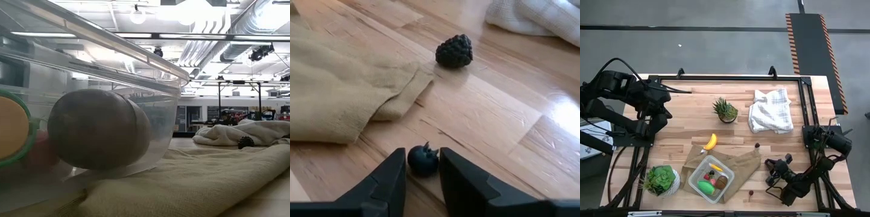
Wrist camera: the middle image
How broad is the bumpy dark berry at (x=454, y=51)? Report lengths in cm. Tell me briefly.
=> It measures about 2.6 cm.
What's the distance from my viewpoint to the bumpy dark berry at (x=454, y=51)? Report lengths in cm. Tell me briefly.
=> It's about 15.3 cm away.
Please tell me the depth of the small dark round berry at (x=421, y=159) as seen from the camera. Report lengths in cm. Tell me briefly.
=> Around 10.4 cm.
